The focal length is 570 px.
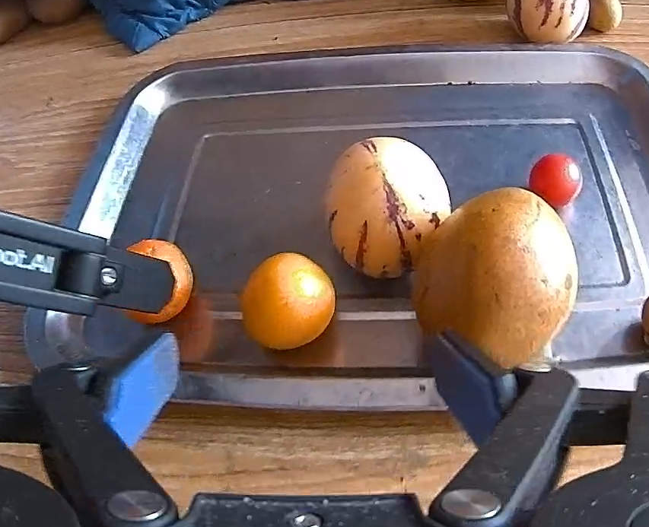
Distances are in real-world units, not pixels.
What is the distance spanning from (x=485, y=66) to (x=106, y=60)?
0.26 meters

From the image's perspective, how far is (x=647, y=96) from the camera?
256 mm

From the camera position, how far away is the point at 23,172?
30.1cm

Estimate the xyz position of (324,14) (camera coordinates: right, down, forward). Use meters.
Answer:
(0.001, -0.168, 0.358)

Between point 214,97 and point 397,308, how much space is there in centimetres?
17.3

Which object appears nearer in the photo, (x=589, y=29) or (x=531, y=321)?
(x=531, y=321)

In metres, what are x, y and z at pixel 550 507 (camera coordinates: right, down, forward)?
(0.026, 0.028, 0.057)

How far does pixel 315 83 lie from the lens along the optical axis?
304 mm

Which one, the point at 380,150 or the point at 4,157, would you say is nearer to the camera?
the point at 380,150

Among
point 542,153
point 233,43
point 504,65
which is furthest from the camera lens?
point 233,43

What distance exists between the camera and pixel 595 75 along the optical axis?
279mm

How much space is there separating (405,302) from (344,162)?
0.06 m

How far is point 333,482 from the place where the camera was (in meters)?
0.18

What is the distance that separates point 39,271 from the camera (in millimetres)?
110

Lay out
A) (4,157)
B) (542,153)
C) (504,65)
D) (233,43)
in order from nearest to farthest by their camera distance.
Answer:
1. (542,153)
2. (504,65)
3. (4,157)
4. (233,43)

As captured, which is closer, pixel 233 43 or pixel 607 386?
pixel 607 386

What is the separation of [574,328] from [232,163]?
0.583 feet

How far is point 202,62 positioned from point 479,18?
179 mm

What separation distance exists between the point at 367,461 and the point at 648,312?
11.5 centimetres

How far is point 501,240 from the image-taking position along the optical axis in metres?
0.17

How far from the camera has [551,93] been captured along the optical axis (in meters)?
0.28

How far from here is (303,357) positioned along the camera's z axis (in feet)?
0.69

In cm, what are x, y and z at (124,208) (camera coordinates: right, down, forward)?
(-9.9, -2.6, 26.9)
